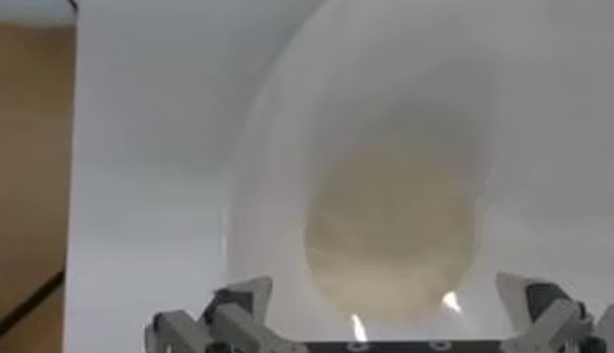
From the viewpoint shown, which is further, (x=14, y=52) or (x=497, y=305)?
(x=14, y=52)

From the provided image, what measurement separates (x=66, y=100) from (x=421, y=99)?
976 mm

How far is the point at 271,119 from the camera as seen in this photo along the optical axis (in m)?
0.264

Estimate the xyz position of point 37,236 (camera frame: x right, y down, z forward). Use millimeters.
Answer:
(-511, 113, 1144)

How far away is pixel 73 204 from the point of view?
296mm

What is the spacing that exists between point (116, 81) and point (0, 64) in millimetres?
962

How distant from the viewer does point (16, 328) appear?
3.693ft

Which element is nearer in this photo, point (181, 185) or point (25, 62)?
point (181, 185)

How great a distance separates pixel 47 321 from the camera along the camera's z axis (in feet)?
3.677

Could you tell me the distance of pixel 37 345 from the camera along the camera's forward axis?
3.701 feet

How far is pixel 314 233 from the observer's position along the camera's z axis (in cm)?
27.6

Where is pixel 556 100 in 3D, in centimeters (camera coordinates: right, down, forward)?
(11.6, -3.5, 25.5)

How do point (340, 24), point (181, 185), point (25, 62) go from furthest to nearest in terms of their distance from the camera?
point (25, 62)
point (181, 185)
point (340, 24)

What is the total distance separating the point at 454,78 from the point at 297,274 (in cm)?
12.0

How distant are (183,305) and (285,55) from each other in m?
0.135

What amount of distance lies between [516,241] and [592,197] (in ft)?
0.137

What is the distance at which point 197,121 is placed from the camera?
0.931 feet

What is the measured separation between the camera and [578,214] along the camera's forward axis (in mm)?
262

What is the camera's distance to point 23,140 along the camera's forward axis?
44.19 inches

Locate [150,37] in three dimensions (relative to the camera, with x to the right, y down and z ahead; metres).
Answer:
(-0.075, -0.068, 0.281)

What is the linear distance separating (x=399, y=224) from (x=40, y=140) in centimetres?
100.7

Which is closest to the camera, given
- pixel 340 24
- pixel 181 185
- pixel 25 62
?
pixel 340 24
